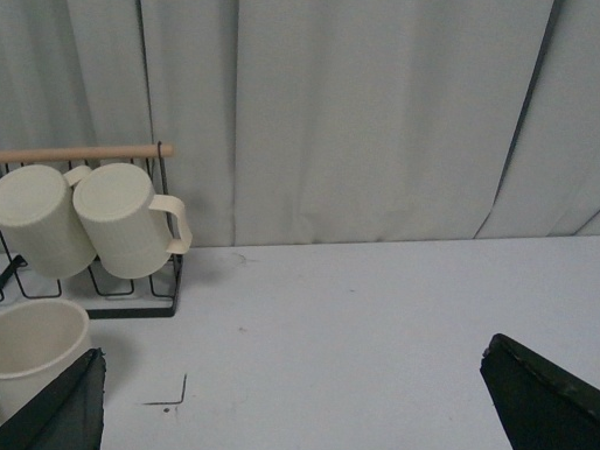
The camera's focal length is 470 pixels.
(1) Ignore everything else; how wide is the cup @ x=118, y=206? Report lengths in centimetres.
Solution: 8.5
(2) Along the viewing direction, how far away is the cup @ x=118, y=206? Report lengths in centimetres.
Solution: 42.0
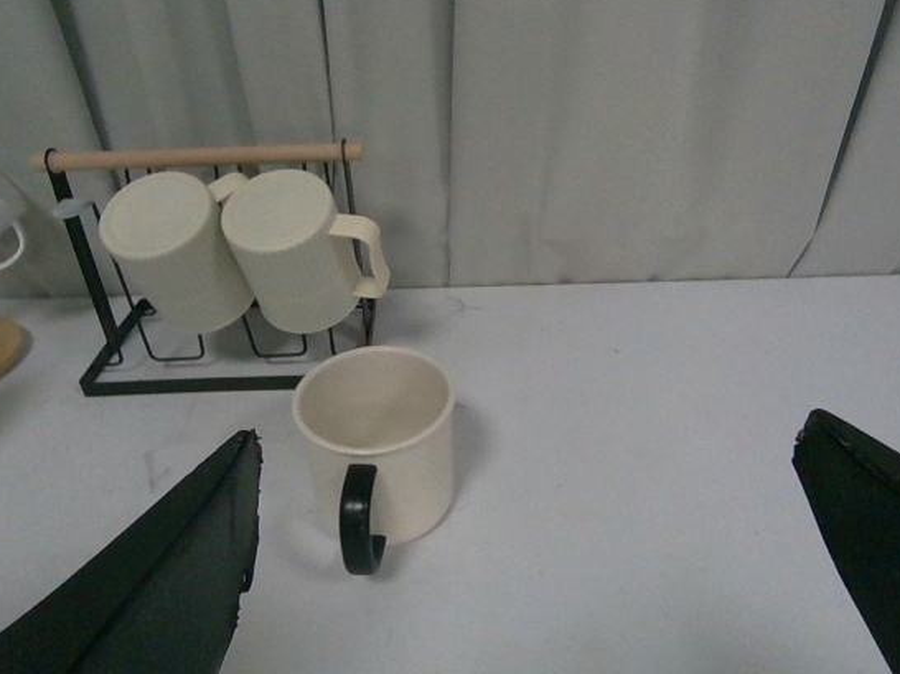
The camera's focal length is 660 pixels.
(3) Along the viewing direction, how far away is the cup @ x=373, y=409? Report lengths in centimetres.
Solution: 44.1
